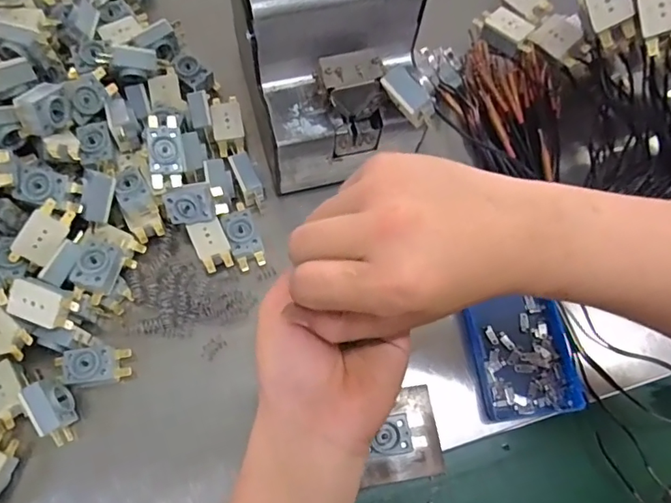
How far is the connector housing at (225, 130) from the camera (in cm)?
43.8
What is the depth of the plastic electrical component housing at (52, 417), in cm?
36.3
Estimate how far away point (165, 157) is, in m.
0.398
